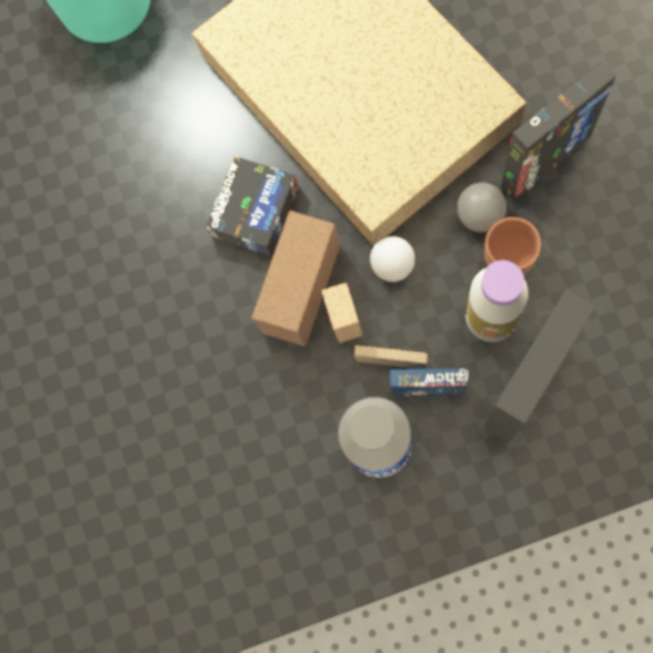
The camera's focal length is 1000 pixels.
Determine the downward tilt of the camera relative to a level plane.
76 deg
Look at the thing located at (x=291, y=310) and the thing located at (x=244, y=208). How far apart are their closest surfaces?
0.014 m
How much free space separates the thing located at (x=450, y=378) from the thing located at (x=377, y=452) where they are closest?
0.016 m
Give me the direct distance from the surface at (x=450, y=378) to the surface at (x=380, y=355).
0.062 m
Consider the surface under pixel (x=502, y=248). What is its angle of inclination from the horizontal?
0 deg
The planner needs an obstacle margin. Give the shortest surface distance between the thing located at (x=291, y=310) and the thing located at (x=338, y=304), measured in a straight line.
0.007 m
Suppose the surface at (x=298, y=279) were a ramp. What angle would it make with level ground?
0 deg
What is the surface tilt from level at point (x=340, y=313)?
0 deg
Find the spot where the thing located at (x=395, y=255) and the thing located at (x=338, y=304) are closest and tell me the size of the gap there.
0.028 m
